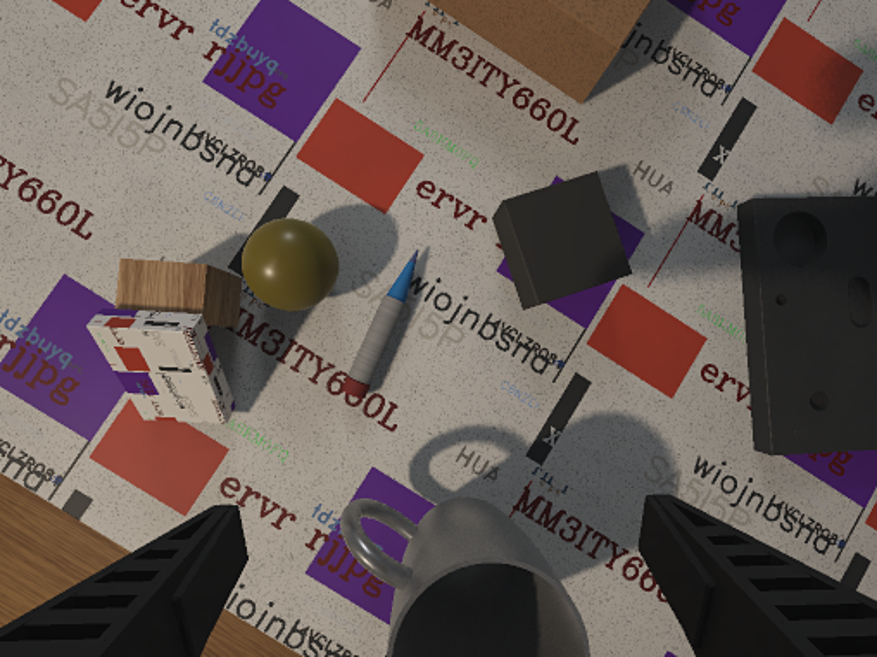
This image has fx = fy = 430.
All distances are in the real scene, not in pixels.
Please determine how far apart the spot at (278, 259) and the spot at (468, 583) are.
0.233 metres.
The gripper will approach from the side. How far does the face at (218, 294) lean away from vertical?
0°.
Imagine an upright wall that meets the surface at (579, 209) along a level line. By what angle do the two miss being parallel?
90°.
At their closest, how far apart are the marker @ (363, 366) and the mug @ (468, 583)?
0.059 metres.
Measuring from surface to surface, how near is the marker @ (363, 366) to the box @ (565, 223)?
0.055 metres.
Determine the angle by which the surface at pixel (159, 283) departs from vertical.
90°.
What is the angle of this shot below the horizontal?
86°.
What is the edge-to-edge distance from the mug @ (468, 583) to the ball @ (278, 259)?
0.112 metres.
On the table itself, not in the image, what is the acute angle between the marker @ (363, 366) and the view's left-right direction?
66°.
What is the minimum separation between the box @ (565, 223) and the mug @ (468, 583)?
0.122 metres.
